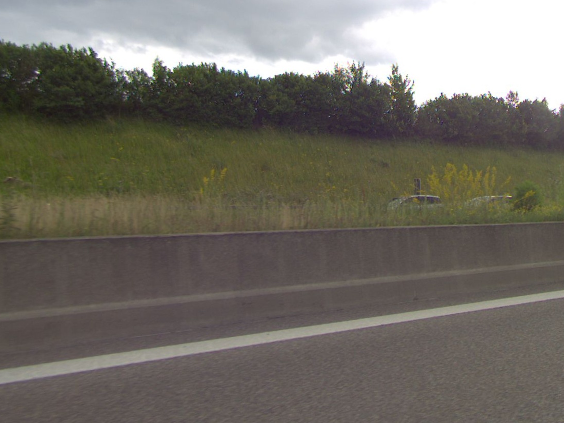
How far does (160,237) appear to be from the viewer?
17.5 ft

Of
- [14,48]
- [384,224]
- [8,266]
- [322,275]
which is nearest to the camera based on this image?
[8,266]

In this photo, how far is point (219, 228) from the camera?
6.06 meters

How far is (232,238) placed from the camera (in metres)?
5.57

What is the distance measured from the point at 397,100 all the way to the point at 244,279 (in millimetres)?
48048

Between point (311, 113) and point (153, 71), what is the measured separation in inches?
552

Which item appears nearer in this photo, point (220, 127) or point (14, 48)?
point (14, 48)

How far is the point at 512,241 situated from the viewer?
748cm

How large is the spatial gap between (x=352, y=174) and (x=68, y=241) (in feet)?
119

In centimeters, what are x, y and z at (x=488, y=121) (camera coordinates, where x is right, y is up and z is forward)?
(2339, 978, 5462)

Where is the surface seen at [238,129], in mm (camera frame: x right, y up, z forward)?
(-3619, 6599, 42716)

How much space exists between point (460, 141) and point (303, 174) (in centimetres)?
2389

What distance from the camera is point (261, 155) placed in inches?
1533

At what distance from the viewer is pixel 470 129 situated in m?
55.1

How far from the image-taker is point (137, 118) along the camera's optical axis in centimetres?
3986

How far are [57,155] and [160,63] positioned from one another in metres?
12.0

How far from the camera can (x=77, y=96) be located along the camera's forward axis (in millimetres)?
36016

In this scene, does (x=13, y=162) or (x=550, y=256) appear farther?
(x=13, y=162)

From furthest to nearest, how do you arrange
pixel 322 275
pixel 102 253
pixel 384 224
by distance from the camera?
pixel 384 224 → pixel 322 275 → pixel 102 253

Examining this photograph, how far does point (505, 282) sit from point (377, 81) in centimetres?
4329

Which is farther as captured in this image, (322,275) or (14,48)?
(14,48)

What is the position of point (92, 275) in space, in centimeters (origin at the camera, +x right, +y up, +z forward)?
(-177, -57, 501)

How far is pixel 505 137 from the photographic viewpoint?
56.7 metres
